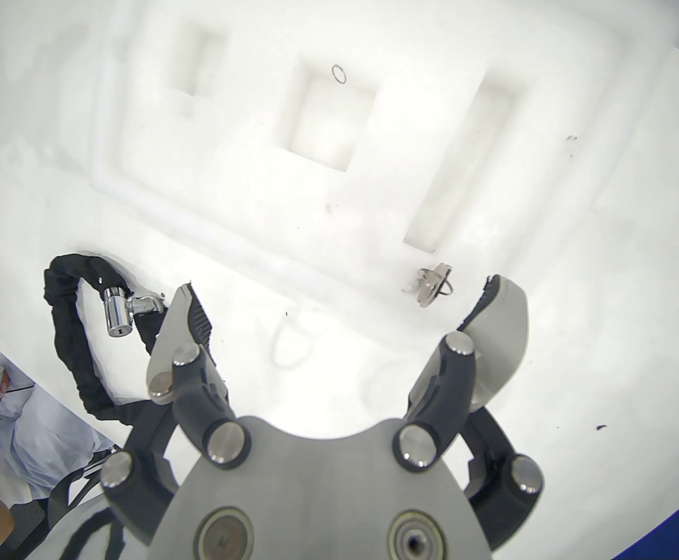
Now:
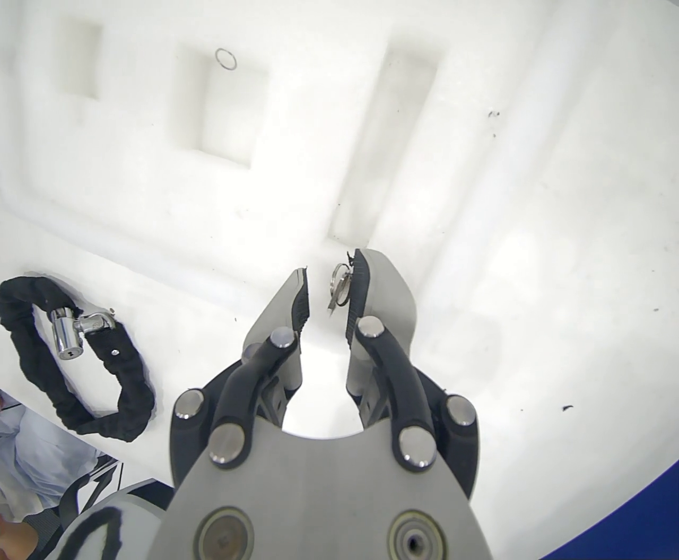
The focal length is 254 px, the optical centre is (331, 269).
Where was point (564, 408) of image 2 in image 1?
[598, 427]
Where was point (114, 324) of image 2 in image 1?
[163, 309]
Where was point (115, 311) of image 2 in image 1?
[166, 296]
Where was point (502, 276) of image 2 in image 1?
[552, 290]
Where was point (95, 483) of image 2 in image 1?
[86, 480]
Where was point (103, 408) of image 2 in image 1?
[127, 395]
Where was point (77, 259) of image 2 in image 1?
[140, 241]
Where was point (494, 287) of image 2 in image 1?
[543, 300]
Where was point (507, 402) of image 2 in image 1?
[545, 418]
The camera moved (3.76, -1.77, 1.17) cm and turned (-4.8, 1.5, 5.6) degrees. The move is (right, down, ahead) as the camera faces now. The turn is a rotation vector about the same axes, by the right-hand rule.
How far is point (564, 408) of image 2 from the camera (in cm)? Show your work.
Same point in image 1: (598, 427)
Lens distortion: too large to triangulate
Depth by eye ≈ 17.7 cm
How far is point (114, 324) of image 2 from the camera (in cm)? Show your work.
Same point in image 1: (163, 309)
Lens distortion: too large to triangulate
Depth by eye ≈ 23.0 cm
